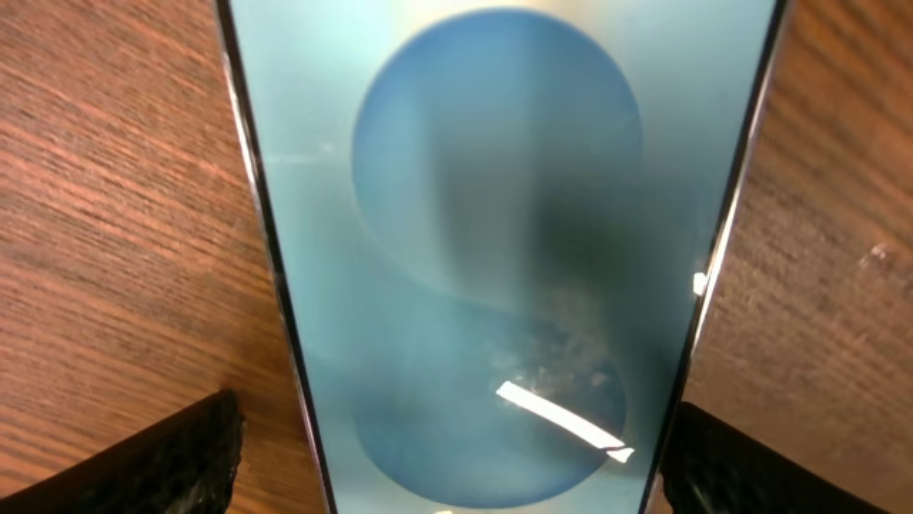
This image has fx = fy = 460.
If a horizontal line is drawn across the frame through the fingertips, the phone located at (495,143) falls above it.
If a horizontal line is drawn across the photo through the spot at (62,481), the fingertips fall above it.
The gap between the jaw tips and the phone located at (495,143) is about 5.8 centimeters.
